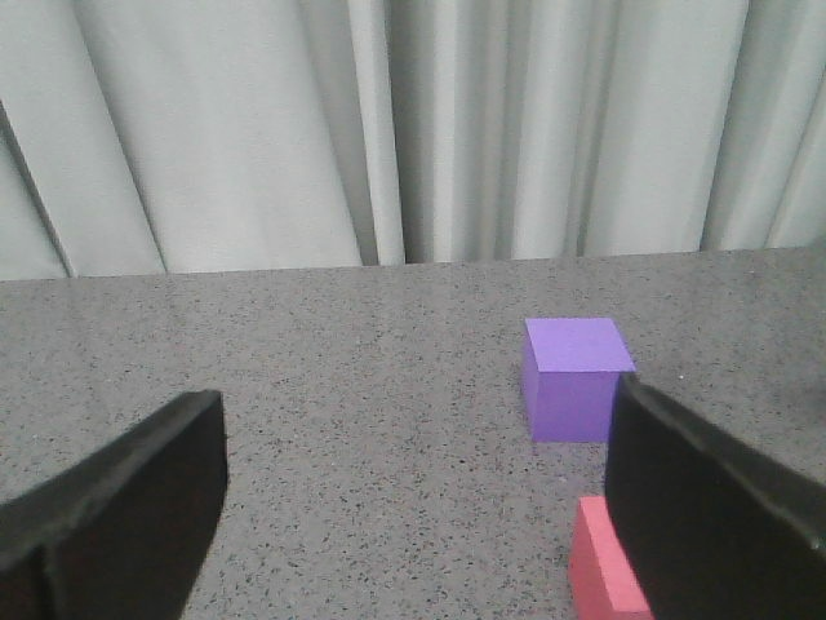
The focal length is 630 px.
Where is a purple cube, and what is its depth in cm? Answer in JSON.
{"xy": [574, 358], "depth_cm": 40.6}
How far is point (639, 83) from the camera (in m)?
0.585
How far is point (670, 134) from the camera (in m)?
0.599
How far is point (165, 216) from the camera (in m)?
0.624
